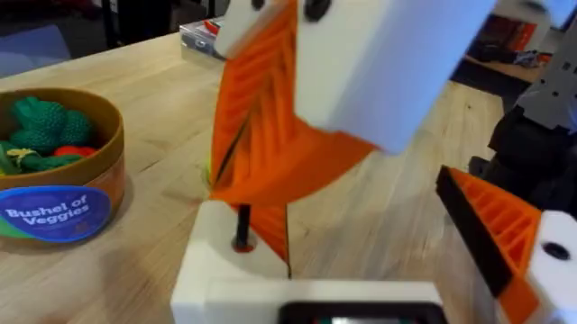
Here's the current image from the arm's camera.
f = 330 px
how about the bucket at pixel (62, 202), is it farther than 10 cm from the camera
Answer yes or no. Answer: yes
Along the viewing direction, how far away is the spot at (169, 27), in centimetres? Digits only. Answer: 229.6
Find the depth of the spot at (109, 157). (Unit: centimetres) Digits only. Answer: 28.2
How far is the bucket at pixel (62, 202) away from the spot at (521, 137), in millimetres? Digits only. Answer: 447
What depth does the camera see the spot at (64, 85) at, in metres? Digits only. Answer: 0.522
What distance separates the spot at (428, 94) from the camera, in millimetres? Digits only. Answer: 97
